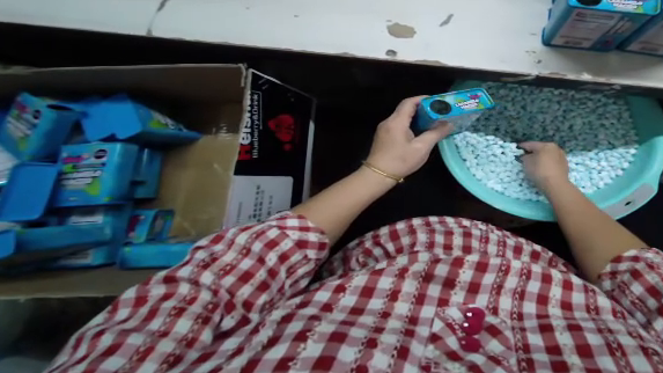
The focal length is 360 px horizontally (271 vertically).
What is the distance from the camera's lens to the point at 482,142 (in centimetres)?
49.3

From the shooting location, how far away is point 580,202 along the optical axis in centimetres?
35.6

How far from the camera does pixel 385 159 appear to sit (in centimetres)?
36.3

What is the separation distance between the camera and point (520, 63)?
12.98 inches

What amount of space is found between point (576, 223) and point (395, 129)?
0.227 meters

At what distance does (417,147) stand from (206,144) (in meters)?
0.393

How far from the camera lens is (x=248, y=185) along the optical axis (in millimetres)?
457

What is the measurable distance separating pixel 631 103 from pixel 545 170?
19.6 cm

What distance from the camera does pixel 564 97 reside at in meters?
0.448

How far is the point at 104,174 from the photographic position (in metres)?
0.591

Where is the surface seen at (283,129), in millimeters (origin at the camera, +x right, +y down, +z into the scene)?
(-60, -98, 509)

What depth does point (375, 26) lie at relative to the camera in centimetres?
37.7

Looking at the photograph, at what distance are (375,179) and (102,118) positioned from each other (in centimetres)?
41.7

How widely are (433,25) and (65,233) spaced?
54.1 cm

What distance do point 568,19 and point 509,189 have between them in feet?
1.043

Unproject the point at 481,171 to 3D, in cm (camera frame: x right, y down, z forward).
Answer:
(20.4, -1.8, 49.4)

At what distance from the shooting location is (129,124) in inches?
22.76

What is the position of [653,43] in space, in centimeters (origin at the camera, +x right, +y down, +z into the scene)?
(31.4, -17.9, 25.8)
